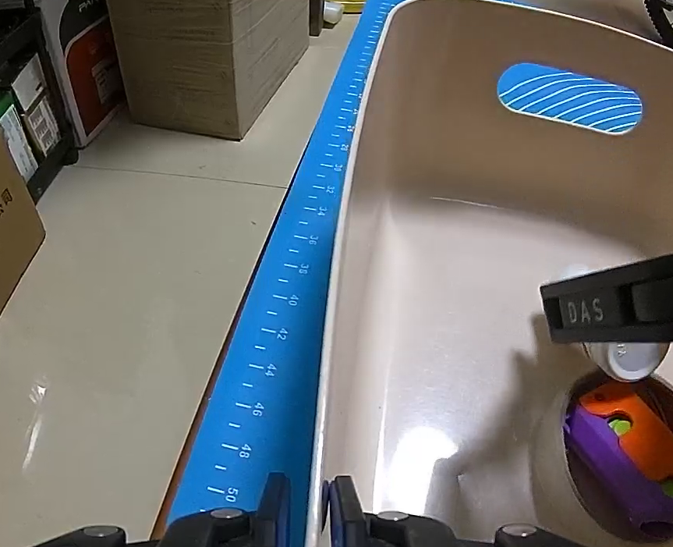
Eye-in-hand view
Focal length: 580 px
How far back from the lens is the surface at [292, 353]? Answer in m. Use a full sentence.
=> From the viewpoint of this photo, the surface at [292, 353] is 0.247 m away.
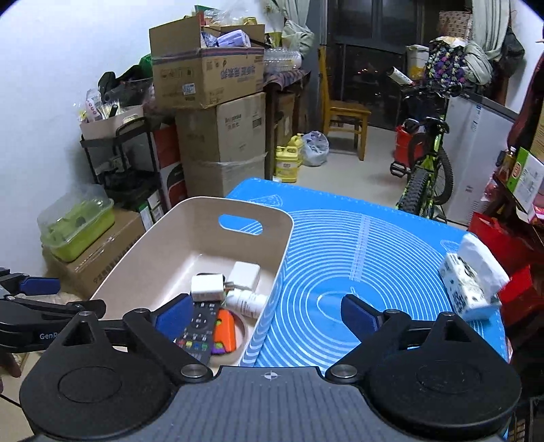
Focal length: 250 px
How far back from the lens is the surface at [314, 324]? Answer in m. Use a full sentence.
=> From the viewpoint of this photo, the surface at [314, 324] is 0.365 m away.
